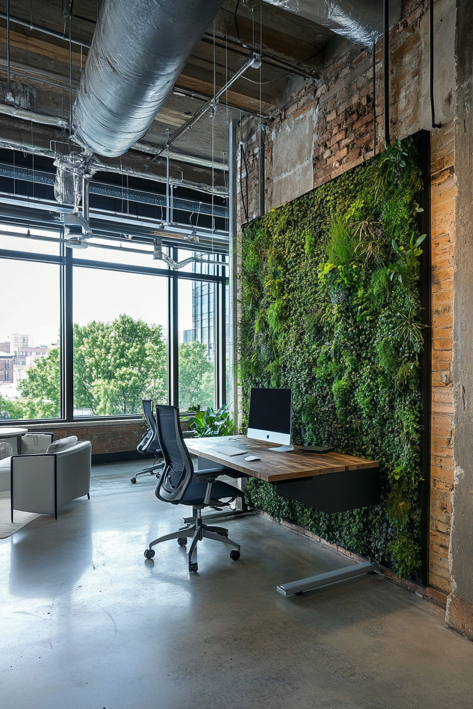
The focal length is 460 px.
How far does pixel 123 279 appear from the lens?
801cm

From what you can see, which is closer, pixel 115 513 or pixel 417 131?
pixel 417 131

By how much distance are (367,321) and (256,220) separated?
1.98 meters

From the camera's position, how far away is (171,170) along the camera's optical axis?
641 cm

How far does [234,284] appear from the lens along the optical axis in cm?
518

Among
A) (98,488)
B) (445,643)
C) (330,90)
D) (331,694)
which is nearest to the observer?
(331,694)

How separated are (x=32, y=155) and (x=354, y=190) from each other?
4527 mm

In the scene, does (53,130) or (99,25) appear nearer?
(99,25)

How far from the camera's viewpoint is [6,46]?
3.98 m

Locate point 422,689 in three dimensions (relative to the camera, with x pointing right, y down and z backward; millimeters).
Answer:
(848, 1527, -2109)

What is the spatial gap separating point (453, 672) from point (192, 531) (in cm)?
206

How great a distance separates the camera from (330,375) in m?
3.72

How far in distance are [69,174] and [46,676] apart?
4.68m

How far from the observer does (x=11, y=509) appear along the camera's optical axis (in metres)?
4.60

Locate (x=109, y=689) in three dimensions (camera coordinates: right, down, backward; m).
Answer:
(-0.58, 1.53, -2.12)

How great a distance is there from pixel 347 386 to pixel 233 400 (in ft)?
6.52

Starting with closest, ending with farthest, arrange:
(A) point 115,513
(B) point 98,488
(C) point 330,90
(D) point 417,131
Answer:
(D) point 417,131, (C) point 330,90, (A) point 115,513, (B) point 98,488

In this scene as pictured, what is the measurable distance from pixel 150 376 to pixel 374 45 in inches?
239

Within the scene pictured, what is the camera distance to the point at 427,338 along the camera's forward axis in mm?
2924

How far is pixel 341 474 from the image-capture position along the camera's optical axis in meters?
3.13

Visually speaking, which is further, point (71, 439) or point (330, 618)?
point (71, 439)

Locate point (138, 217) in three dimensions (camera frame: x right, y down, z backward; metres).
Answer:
(-1.36, -1.89, -6.38)

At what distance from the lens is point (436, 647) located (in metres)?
2.44
